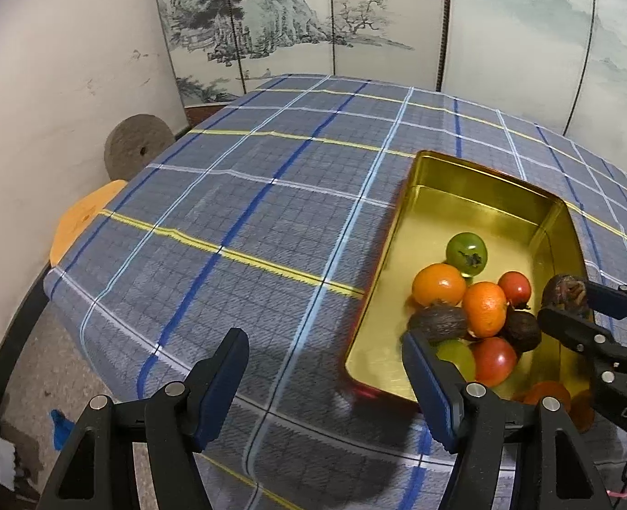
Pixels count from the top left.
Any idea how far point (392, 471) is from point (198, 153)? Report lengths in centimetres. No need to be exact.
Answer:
Around 44cm.
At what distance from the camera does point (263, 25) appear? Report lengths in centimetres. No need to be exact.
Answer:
Approximately 94cm.
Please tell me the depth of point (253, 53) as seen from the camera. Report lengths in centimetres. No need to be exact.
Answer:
Its depth is about 107cm.
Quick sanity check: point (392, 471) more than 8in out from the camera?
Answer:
No.
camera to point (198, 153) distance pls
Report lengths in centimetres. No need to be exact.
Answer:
38cm, roughly.
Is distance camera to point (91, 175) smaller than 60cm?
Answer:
No.
